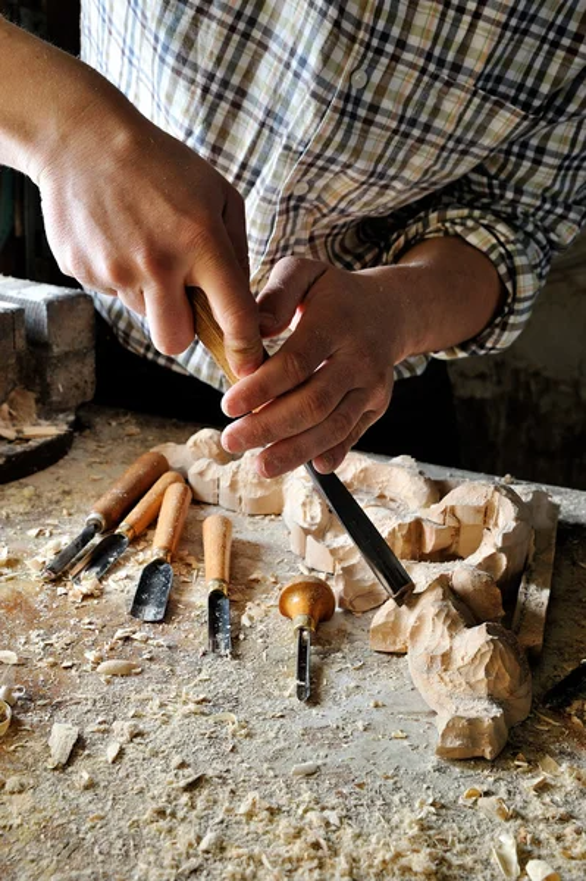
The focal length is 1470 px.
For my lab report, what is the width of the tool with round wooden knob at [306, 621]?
3.2 cm
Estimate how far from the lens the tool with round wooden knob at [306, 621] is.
94.2 cm
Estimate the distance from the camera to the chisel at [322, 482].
94.5 cm
